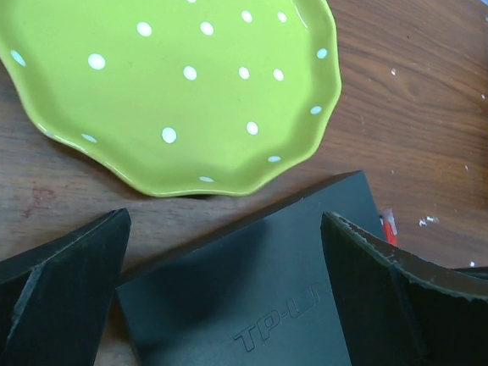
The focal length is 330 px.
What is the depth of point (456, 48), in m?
0.346
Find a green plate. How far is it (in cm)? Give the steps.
Location: (187, 73)
Edges: (12, 77), (340, 77)
Span in the image = 340 − 12 = 328 px
Actual span ≈ 17.7 cm
Distance = focal length × actual span / span in the image = 330 × 17.7 / 328 = 17.8 cm
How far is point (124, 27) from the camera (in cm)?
16.7
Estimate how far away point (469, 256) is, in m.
0.295
